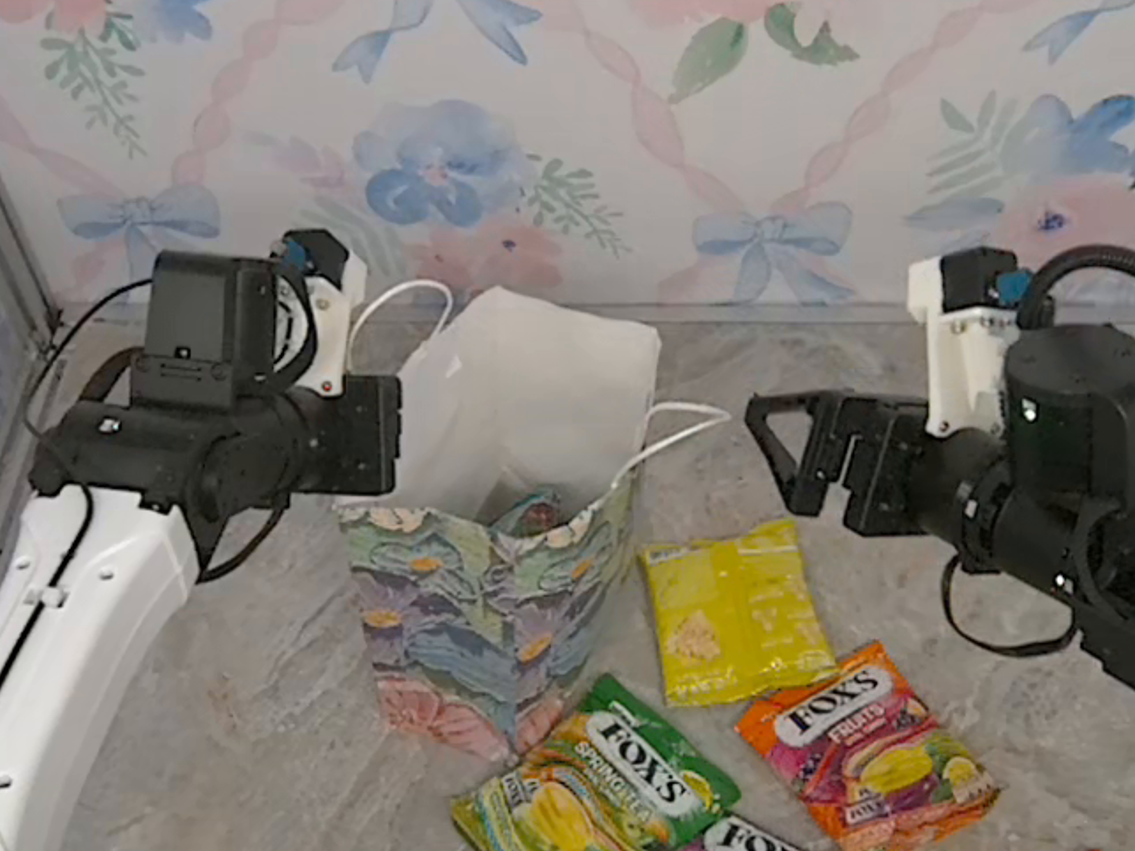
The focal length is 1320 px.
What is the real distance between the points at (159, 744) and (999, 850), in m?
0.601
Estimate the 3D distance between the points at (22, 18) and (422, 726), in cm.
63.0
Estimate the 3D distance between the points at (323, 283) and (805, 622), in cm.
46.5
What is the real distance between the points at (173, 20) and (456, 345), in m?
0.390
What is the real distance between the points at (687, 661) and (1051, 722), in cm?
27.1
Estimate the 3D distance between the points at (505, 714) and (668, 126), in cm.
51.9
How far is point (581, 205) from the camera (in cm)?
118.4
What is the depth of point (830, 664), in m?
0.985
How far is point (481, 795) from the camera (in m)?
0.909
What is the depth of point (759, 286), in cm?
126.0
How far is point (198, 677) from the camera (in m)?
0.993
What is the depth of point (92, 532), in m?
0.535
